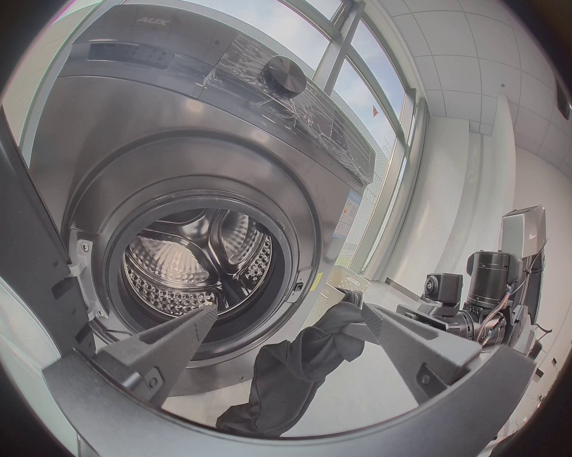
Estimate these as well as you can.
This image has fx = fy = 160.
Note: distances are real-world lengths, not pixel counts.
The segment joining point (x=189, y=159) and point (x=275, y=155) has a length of 110 mm.
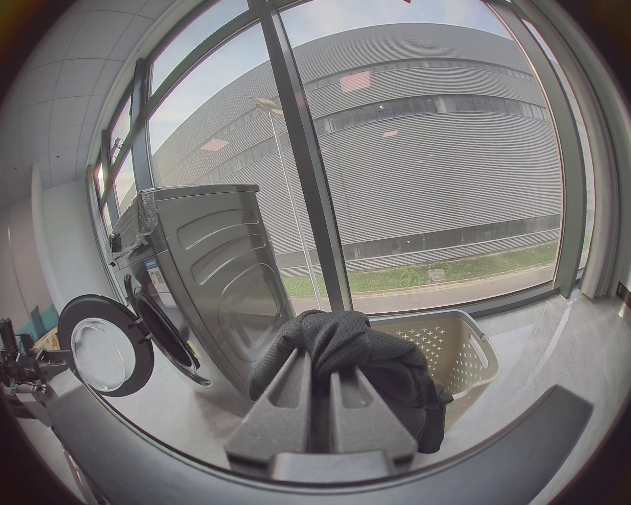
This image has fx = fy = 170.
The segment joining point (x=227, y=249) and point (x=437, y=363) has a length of 778 mm.
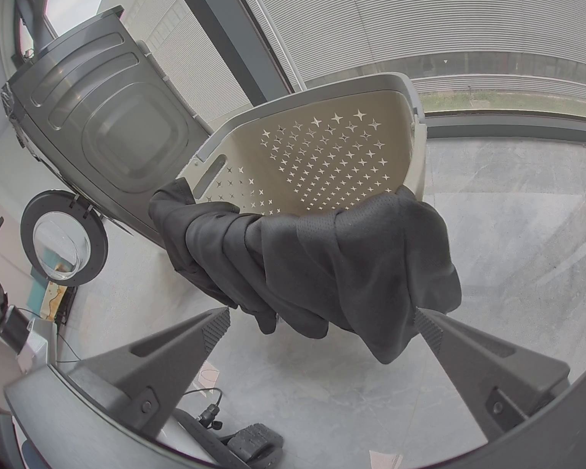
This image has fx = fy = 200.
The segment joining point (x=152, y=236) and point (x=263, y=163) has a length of 378 mm.
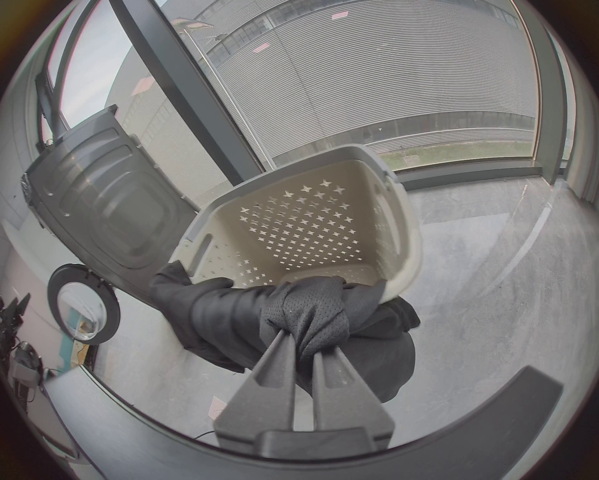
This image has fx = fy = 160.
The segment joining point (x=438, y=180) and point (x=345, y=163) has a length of 573 mm.
